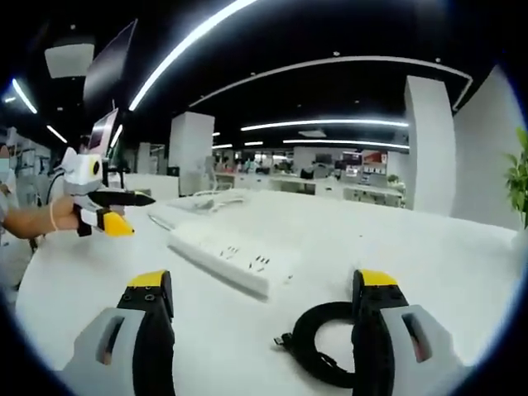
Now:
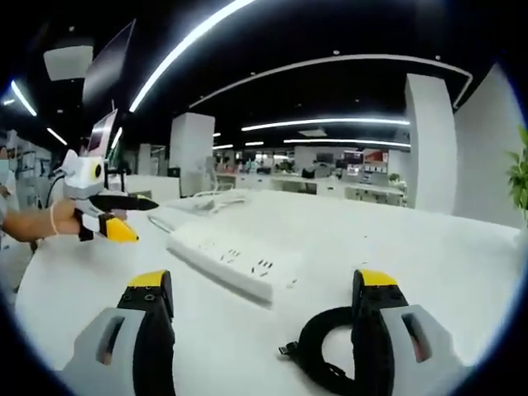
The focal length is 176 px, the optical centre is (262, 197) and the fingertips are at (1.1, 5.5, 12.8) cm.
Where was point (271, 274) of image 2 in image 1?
[268, 269]
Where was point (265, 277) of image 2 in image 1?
[262, 272]
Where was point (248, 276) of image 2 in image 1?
[246, 271]
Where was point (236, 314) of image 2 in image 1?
[234, 307]
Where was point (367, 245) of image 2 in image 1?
[364, 245]
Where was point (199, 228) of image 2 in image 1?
[199, 226]
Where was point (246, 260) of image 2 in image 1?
[244, 257]
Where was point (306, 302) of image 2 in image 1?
[302, 297]
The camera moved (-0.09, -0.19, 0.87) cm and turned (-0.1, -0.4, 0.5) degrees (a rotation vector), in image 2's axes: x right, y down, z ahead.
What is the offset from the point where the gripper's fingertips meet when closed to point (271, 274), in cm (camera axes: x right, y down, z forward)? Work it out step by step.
Match in image 1: (268, 269)
Lens distortion: small
Corrected for the turn = (268, 269) rotated by (0.1, 0.4, -0.5) degrees = (270, 269)
Shift in y = 269 - 274 = -5 px, too small to triangulate
Depth by eye: about 17.5 cm
Right of the camera: about 1.0 cm
Down from the camera: about 8.2 cm
Offset = (right, down, depth) - fingertips = (1.0, 8.2, 17.5) - (1.1, 5.5, 12.8) = (-0.1, 2.7, 4.7) cm
Would closing now pinch that exact spot? no
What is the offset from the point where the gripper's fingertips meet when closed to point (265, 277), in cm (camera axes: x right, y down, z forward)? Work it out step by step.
Match in image 1: (262, 272)
Lens distortion: small
Corrected for the turn = (262, 272) rotated by (0.1, 0.4, -0.5) degrees = (264, 272)
Shift in y = 272 - 277 = -5 px, too small to triangulate
Depth by eye: about 17.0 cm
Right of the camera: about 0.3 cm
Down from the camera: about 8.3 cm
Offset = (right, down, depth) - fingertips = (0.3, 8.3, 17.0) - (1.1, 5.5, 12.8) = (-0.8, 2.8, 4.2) cm
Would closing now pinch that exact spot? no
